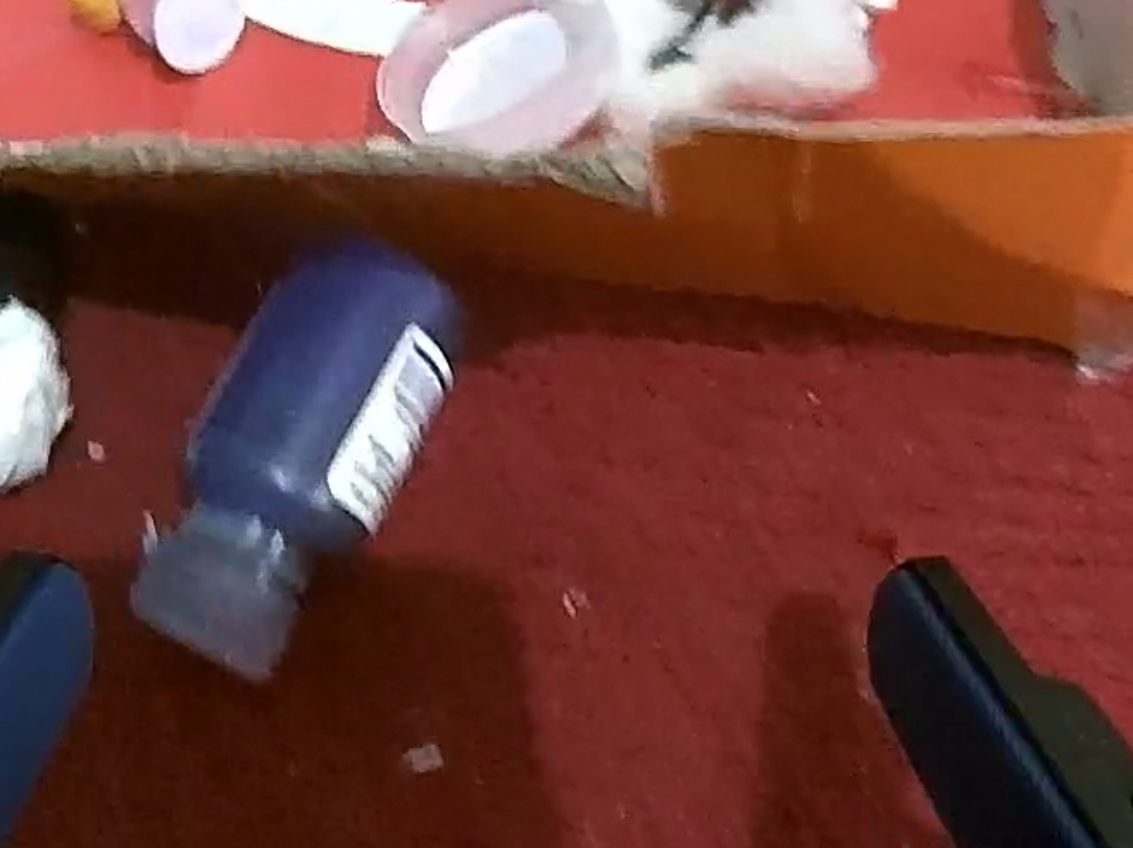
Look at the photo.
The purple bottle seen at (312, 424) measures 2.7 centimeters across.
